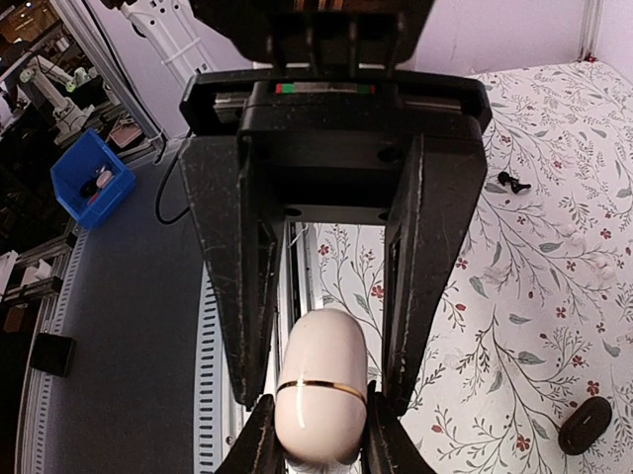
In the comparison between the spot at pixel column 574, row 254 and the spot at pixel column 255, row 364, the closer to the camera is the spot at pixel column 255, row 364.
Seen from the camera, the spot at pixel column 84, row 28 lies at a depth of 43.9 centimeters.
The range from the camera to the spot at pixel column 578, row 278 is 31.0 centimeters.
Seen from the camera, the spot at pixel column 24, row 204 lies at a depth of 228.7 centimeters.
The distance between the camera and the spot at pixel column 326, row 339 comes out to 7.9 centimeters.
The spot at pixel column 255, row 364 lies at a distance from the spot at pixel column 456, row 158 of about 8.4 centimeters.
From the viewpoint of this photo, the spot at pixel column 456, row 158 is 8.5 centimeters away.
